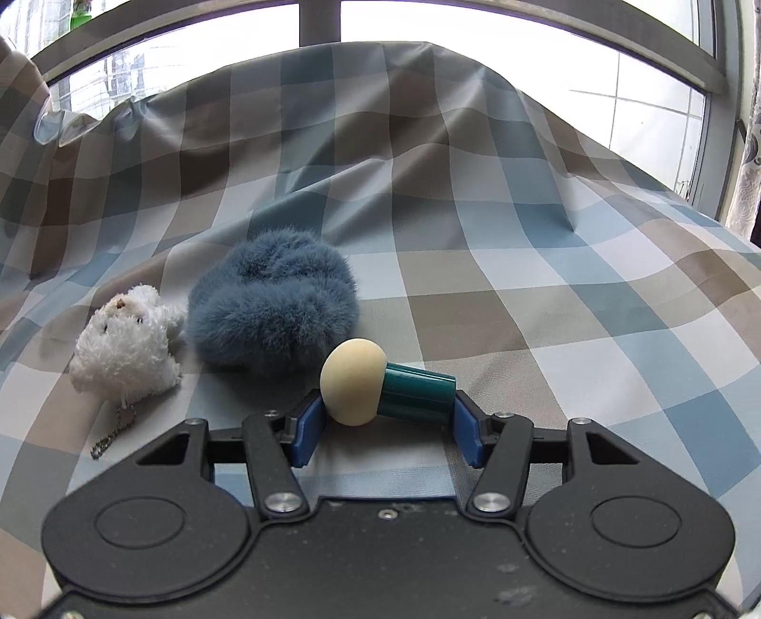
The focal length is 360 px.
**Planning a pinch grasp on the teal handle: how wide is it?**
2.9 centimetres.

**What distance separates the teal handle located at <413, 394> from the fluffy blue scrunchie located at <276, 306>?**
7.1 centimetres.

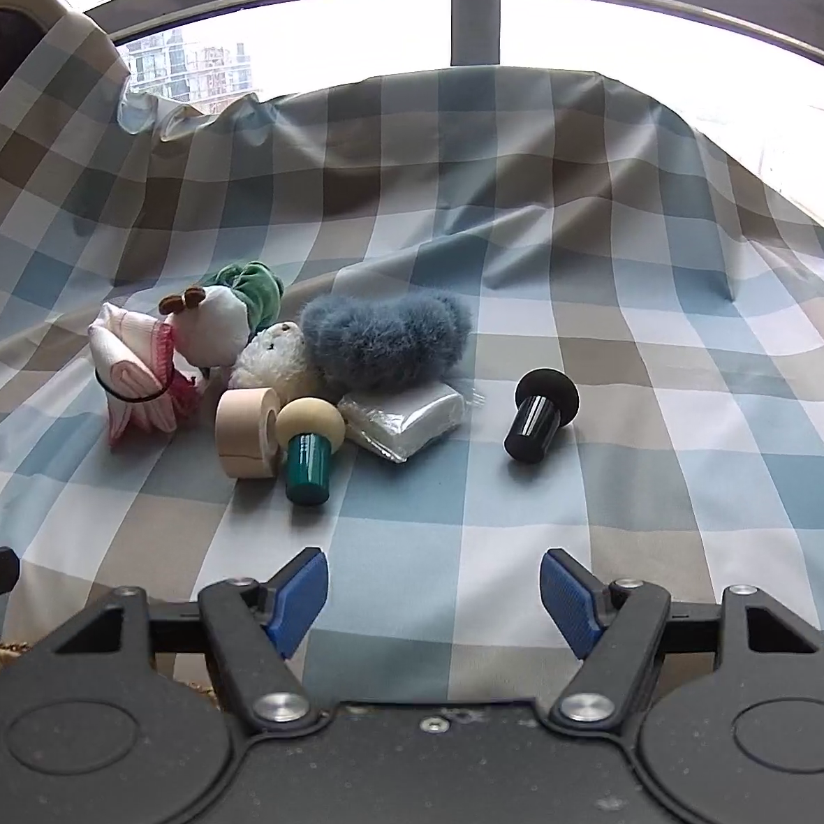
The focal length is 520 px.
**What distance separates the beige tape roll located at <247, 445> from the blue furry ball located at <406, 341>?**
10.0 centimetres.

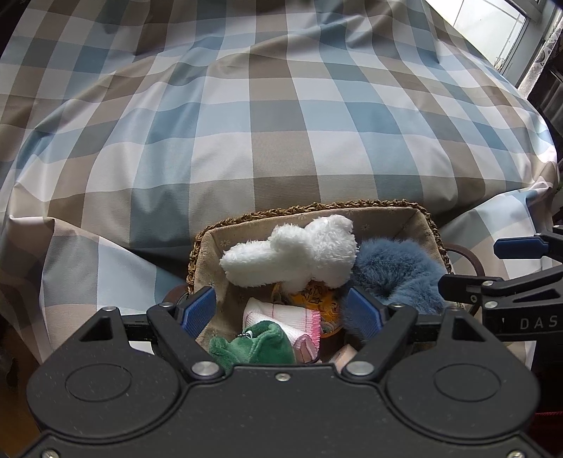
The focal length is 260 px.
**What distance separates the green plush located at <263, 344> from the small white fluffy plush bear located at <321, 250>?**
9.0 centimetres.

